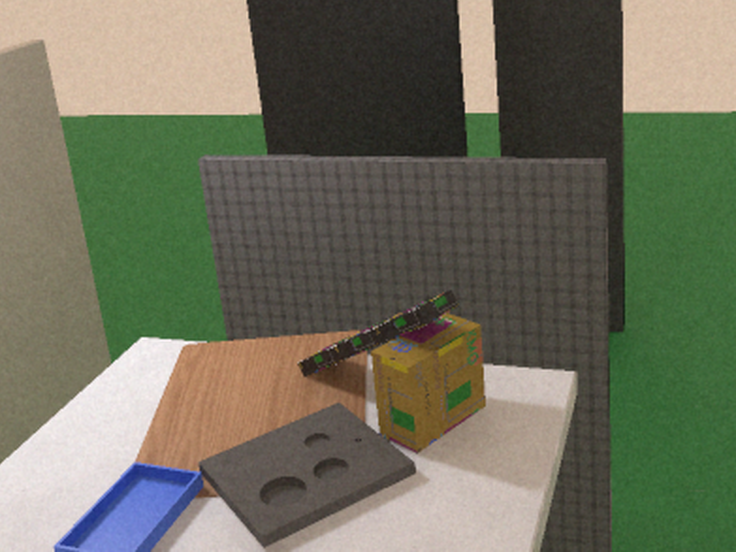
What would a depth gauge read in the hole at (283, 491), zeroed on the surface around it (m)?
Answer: About 0.009 m.
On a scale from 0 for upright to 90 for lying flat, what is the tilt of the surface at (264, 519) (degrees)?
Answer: About 89°.
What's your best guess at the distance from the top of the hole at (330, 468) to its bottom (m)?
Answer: About 0.007 m.
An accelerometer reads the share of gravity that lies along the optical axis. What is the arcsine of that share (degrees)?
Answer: About 24°.
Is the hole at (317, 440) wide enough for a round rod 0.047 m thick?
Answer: No.
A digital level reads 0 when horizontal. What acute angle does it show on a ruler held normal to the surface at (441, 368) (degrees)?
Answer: About 0°.
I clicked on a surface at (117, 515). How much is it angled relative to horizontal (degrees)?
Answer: About 1°.
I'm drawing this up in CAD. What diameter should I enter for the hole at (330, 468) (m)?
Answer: About 0.031 m.
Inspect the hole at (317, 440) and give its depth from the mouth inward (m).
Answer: About 0.006 m.
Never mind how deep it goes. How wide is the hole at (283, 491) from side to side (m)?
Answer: About 0.040 m.
